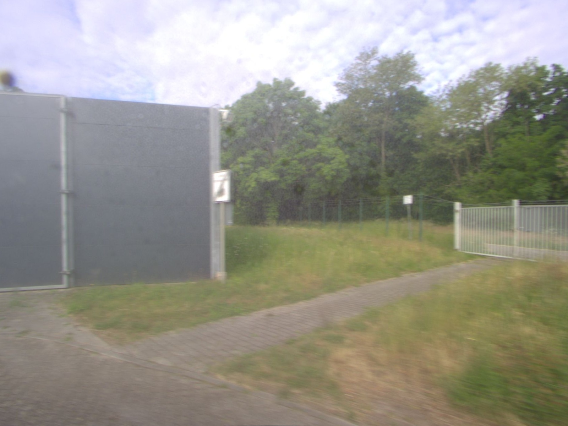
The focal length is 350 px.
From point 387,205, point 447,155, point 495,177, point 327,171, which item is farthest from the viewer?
point 387,205

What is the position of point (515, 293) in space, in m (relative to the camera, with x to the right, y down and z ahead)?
(3.26, 1.09, 5.03)

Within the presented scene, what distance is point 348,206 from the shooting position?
56.0m

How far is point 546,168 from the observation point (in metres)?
22.3

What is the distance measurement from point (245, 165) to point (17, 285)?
2247 centimetres

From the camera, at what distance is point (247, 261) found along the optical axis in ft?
31.6

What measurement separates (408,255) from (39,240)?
976 cm

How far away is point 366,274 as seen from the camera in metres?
8.50

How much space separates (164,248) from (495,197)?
24265mm

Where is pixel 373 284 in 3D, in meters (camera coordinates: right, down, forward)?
(2.00, 1.55, 7.89)

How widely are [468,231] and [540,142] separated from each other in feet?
45.4

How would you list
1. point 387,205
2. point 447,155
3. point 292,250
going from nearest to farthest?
point 292,250 < point 447,155 < point 387,205

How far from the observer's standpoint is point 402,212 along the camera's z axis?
43.7 meters

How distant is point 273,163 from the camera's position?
3174cm

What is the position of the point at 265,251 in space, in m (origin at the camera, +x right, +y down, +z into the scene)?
(-0.55, 1.07, 10.15)

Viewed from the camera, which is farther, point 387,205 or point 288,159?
point 387,205

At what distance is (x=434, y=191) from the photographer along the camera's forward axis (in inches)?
1416

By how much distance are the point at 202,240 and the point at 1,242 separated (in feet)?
12.5

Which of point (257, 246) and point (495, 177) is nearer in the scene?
point (257, 246)

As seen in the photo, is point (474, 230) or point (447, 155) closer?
point (474, 230)

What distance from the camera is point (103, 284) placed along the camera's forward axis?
7050 millimetres

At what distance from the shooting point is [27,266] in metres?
6.57

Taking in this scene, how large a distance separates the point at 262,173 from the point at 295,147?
5.18 m
